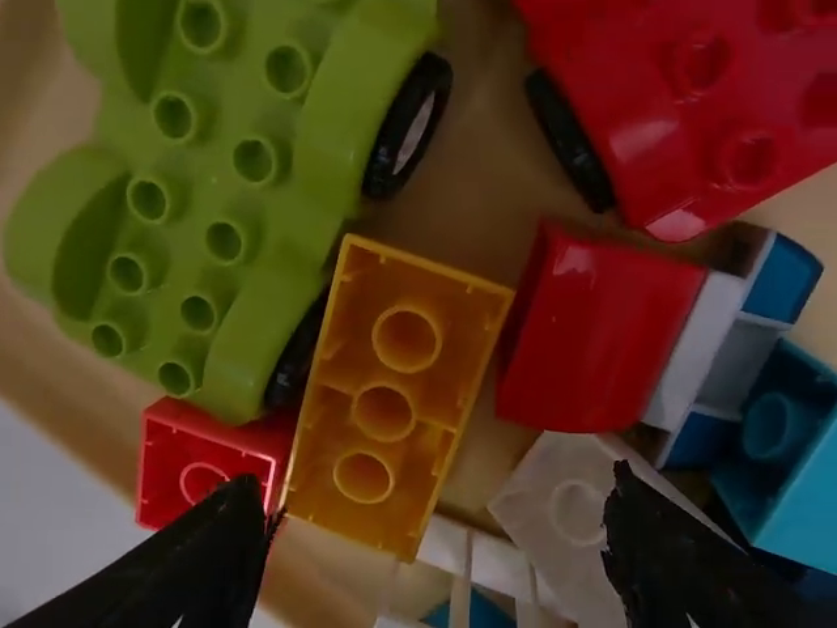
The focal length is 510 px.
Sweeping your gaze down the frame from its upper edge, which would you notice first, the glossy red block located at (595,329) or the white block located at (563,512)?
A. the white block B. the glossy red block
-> B
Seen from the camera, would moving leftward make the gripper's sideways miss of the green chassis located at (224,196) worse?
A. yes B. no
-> B
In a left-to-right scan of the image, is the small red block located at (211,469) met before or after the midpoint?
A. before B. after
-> A
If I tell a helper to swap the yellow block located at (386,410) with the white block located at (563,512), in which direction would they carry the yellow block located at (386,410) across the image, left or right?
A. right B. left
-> A
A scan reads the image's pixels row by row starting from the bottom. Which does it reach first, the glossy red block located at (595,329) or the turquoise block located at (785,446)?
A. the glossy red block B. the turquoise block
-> B
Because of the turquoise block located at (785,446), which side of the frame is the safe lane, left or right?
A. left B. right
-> A
